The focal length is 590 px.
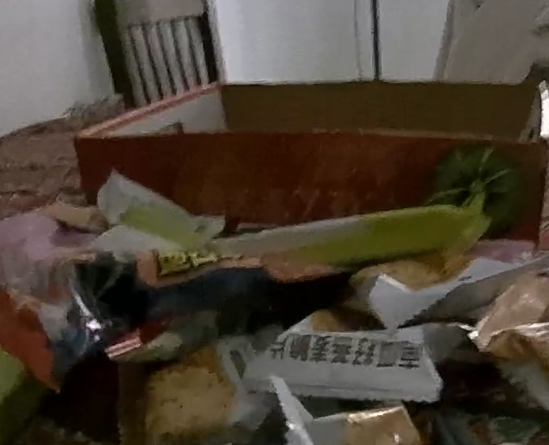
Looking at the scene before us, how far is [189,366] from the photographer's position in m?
0.19

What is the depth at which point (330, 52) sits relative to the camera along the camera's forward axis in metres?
2.09

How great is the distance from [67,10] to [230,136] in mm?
811

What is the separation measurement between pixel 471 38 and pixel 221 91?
0.82m

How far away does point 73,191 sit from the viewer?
54.9 cm

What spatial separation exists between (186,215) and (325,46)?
1840 mm

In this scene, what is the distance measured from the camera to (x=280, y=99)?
58.9cm

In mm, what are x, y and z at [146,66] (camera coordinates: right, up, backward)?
(-267, 320, -1159)

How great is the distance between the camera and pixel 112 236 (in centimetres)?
28.9

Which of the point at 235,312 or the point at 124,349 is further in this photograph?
the point at 235,312

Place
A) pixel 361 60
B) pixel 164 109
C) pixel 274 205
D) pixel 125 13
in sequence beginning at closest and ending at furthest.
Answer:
pixel 274 205, pixel 164 109, pixel 125 13, pixel 361 60

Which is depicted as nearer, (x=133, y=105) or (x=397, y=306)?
(x=397, y=306)

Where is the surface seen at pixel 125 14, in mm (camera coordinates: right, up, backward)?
(-300, 410, -1083)

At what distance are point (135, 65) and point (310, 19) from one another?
3.401ft

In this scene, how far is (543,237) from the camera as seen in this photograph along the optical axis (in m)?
0.34

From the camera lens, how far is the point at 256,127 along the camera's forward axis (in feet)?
2.00

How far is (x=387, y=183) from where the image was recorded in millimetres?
334

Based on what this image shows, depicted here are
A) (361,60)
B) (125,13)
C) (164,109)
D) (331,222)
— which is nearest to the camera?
(331,222)

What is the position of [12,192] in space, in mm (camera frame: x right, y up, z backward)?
(-280, 37, -581)

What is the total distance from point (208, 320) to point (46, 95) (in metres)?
0.92

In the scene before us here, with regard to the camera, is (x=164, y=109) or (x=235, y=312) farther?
(x=164, y=109)

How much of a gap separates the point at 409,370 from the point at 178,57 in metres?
1.24

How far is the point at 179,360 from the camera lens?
191mm
